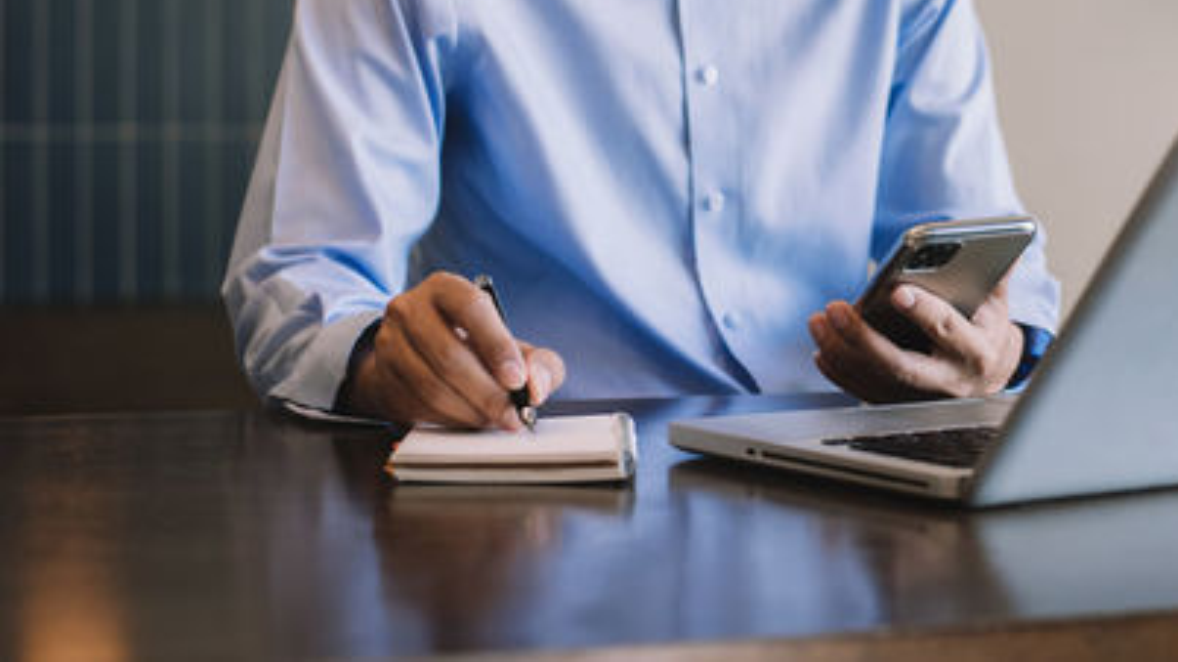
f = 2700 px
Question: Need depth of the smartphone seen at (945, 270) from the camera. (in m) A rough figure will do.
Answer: Approximately 1.64 meters

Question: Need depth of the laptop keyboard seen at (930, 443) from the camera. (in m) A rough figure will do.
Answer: Approximately 1.39 meters

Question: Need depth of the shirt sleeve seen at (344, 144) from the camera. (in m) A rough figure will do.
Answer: Approximately 1.82 meters

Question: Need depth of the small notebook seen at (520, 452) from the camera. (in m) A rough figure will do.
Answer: Approximately 1.36 meters

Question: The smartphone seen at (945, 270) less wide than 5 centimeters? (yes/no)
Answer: No

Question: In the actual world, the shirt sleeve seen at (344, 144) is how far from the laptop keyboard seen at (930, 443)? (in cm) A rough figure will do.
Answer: Approximately 60 centimeters

